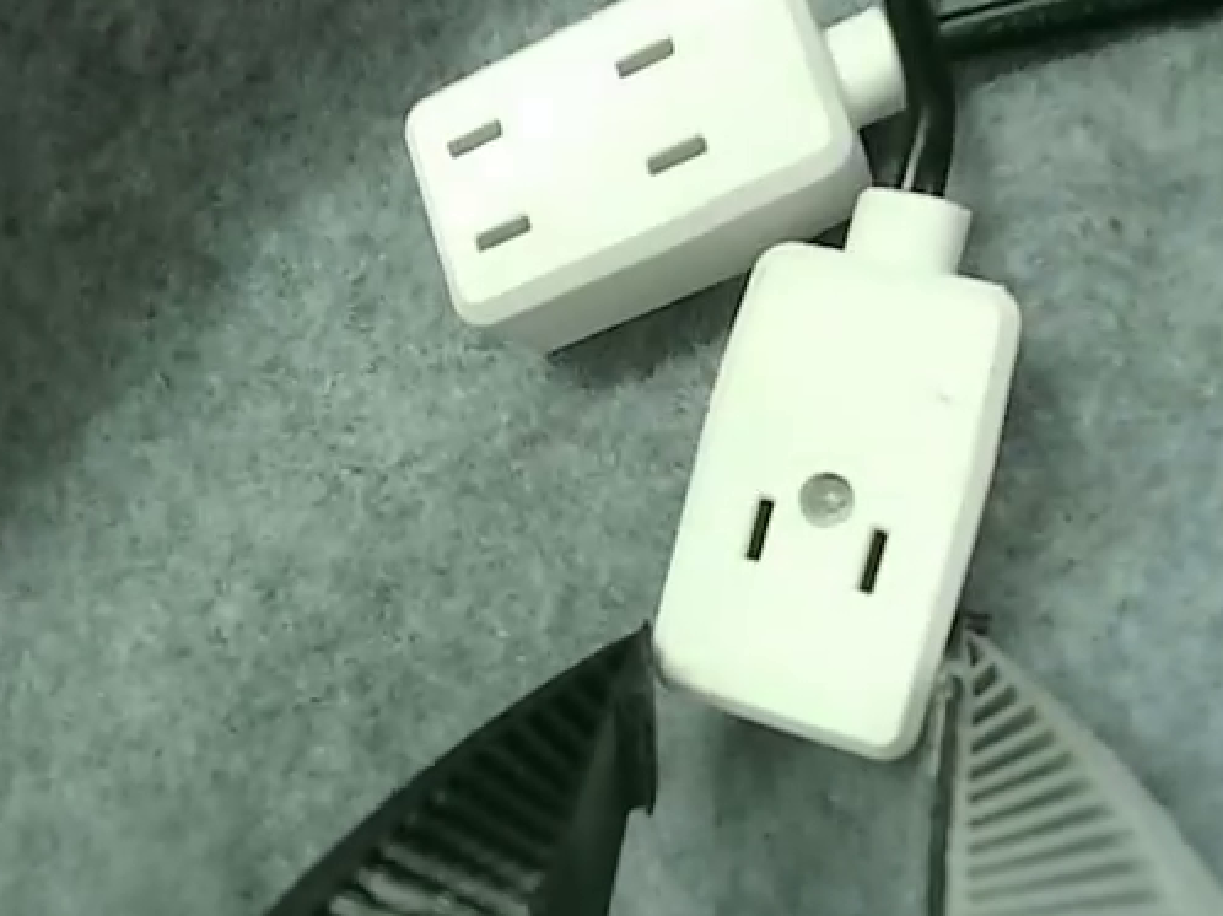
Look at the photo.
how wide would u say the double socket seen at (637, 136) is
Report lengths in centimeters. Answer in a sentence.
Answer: From the image, the width of the double socket seen at (637, 136) is estimated at 3.1 centimeters.
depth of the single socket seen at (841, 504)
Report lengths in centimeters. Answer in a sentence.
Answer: From the lens, the single socket seen at (841, 504) is about 11.1 centimeters away.
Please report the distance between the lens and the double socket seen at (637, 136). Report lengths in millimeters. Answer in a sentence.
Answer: In this image, the depth of the double socket seen at (637, 136) is roughly 116 millimeters.
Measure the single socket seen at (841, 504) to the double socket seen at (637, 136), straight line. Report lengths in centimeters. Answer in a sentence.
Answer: A straight line from the single socket seen at (841, 504) to the double socket seen at (637, 136) would be 4.4 centimeters long.
